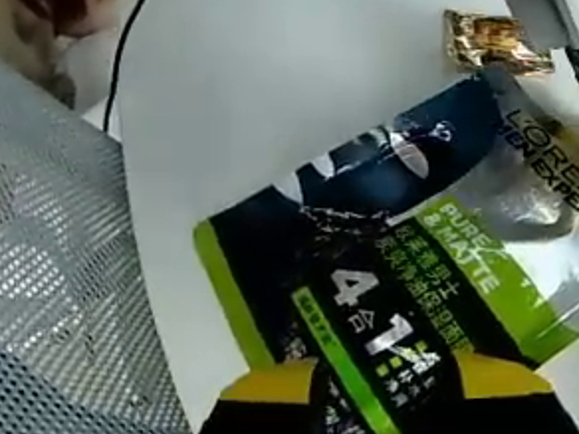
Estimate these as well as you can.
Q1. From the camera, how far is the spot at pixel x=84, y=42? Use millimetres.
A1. 666 mm.

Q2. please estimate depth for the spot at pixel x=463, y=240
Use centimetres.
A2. 13.2 cm.

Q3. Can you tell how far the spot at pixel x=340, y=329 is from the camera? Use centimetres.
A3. 12.0 cm.

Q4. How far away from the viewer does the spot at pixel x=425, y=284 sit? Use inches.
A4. 4.8 in.

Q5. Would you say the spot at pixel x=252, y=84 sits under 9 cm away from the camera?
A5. Nope.

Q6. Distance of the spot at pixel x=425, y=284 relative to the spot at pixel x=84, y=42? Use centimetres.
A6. 77.2 cm.

